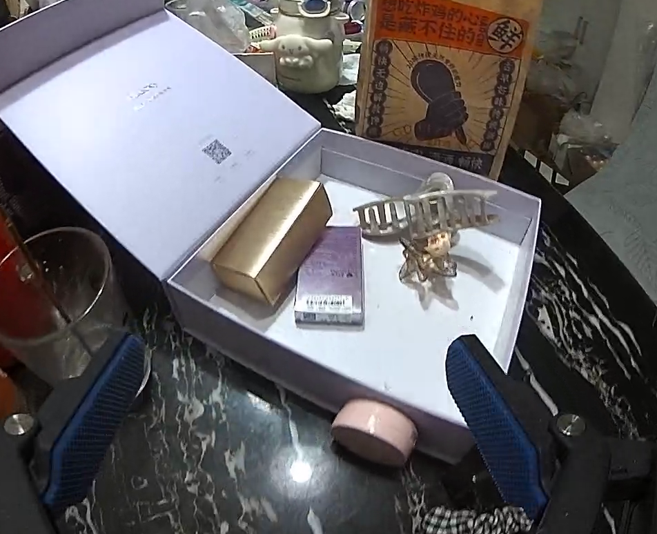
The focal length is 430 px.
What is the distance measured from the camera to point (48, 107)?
0.867 feet

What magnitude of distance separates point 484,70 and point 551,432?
1.110 feet

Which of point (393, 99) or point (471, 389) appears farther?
point (393, 99)

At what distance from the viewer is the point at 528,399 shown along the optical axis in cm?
8.5

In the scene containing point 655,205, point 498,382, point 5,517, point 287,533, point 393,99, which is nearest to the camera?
point 5,517

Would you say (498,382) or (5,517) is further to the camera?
(498,382)

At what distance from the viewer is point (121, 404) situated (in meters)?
0.10

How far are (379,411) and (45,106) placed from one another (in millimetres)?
326

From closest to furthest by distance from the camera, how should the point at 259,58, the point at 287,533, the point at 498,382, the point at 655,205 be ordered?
the point at 498,382 < the point at 287,533 < the point at 259,58 < the point at 655,205

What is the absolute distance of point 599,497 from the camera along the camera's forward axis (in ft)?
0.18

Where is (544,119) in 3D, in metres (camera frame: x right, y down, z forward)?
(0.951, -0.604, 1.584)

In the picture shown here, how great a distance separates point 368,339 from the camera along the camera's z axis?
0.31 m

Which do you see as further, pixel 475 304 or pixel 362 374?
pixel 475 304

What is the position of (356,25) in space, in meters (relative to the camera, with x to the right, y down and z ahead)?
(0.059, -0.440, 0.689)

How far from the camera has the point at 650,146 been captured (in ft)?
2.16

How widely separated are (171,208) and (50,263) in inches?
3.78

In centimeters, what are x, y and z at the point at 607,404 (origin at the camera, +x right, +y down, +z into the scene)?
(22.0, 11.4, 26.9)

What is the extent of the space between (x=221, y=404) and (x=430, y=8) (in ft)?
1.13

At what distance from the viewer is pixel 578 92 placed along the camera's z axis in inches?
61.77

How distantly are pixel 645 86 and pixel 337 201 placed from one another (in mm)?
1553

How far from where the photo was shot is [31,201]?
12.29 inches

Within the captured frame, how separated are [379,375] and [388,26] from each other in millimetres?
274

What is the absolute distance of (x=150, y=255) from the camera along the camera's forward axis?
266mm
